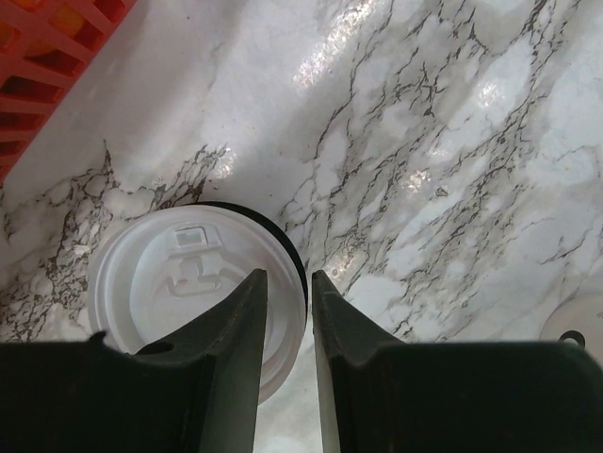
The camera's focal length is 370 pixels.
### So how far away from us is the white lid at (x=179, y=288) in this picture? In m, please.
0.190 meters.

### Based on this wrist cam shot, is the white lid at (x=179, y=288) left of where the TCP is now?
Yep.

